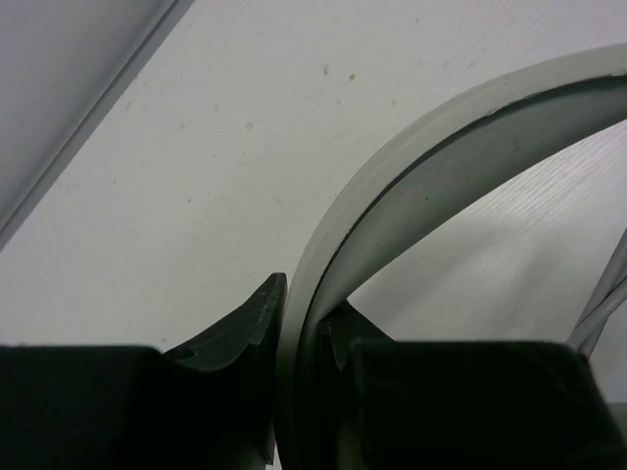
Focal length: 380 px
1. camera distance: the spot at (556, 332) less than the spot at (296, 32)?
Yes
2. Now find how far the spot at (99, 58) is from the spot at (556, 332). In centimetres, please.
55.8 cm
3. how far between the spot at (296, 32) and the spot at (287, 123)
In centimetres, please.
9.0 cm
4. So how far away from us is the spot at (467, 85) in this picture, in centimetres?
30.4 cm
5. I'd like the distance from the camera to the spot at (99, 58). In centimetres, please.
46.4 cm
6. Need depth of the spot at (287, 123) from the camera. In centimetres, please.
35.9 cm
